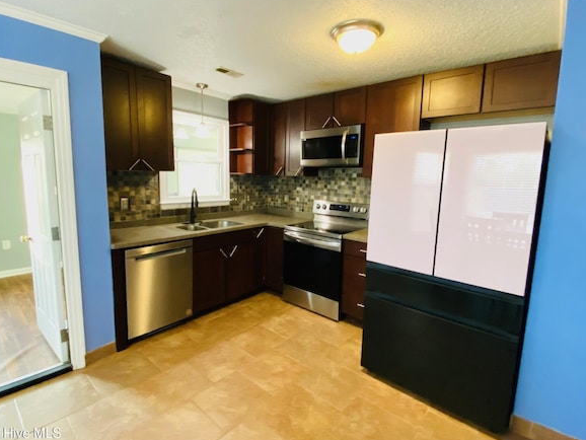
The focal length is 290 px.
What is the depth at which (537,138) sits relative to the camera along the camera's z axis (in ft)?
4.98

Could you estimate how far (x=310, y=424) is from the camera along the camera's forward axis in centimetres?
181

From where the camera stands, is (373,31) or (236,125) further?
(236,125)

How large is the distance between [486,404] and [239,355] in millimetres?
1701

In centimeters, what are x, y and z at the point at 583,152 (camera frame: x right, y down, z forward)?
(150, -35, 158)

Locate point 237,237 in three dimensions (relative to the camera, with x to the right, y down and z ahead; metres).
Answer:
(-0.62, 0.19, 3.25)

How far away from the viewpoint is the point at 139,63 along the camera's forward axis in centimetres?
246

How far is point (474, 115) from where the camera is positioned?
2.66m

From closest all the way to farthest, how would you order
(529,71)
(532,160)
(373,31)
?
(532,160) → (373,31) → (529,71)

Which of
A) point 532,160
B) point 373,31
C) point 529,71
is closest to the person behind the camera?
point 532,160

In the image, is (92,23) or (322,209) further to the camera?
(322,209)

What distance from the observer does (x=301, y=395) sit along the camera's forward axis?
203 centimetres

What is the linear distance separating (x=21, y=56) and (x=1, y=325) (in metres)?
2.47

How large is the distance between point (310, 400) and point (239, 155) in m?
2.87

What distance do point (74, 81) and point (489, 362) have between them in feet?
10.4

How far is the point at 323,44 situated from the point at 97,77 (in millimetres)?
1633

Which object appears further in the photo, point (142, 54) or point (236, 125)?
point (236, 125)

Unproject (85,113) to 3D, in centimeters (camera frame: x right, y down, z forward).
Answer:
(-146, -75, 198)

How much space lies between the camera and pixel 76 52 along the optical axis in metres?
1.90

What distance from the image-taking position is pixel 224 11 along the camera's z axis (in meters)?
1.68

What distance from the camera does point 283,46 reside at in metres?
2.14

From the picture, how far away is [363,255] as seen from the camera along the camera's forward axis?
279 cm

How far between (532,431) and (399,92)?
268 centimetres
